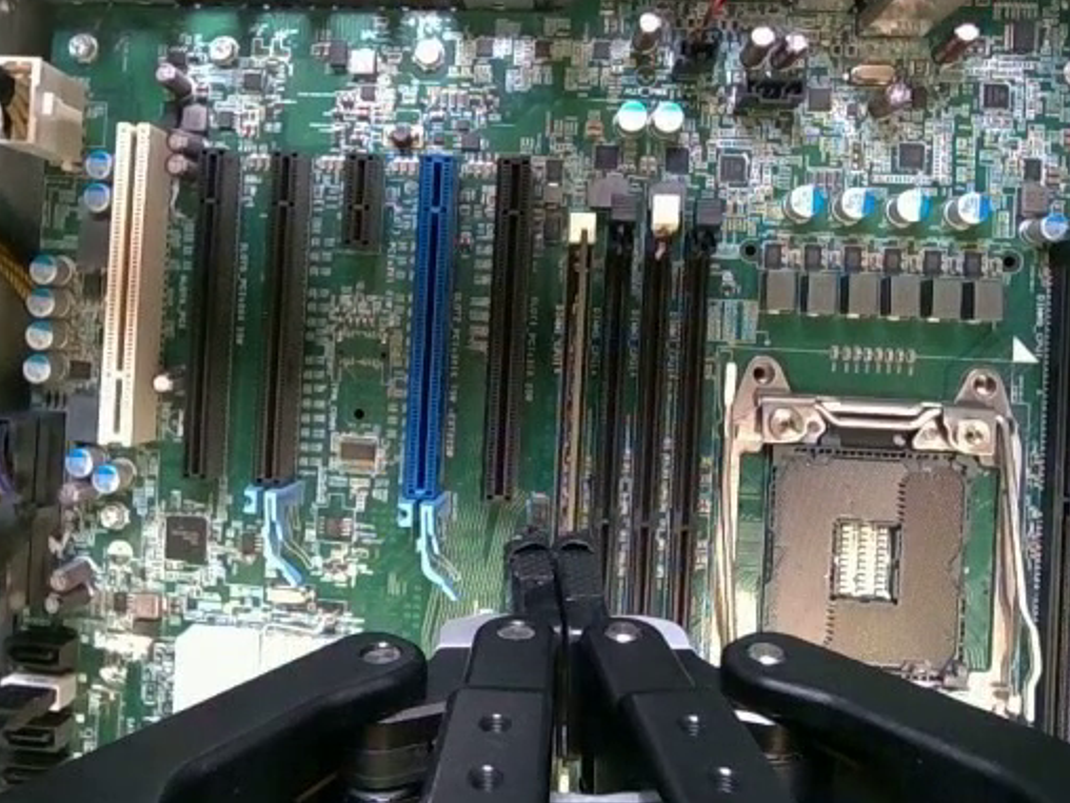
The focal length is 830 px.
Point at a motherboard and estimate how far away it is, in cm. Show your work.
Location: (413, 289)
Endpoints: (29, 356), (1050, 320)
Size in pixels = √((1050 − 29)² + (356 − 320)²) = 1022 px
Actual size ≈ 27.1 cm
Distance = focal length × actual size / size in pixels = 830 × 27.1 / 1022 = 22.0 cm
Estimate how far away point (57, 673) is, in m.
0.227
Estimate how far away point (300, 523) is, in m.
0.228
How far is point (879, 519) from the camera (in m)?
0.212
